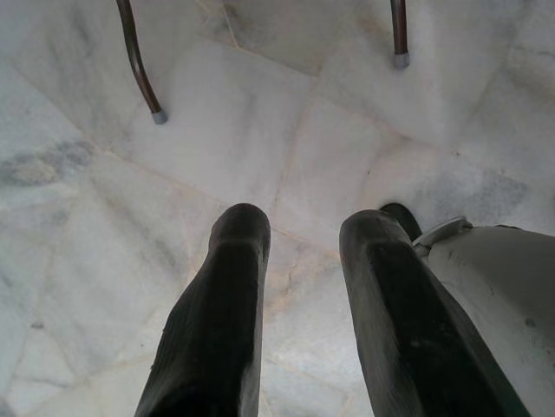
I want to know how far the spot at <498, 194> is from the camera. 57.9 cm
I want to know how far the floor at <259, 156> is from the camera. 65.0 cm
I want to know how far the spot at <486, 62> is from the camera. 58.3 cm
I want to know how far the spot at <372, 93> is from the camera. 61.1 cm
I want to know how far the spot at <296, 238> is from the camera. 64.2 cm
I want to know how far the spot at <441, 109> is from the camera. 59.1 cm
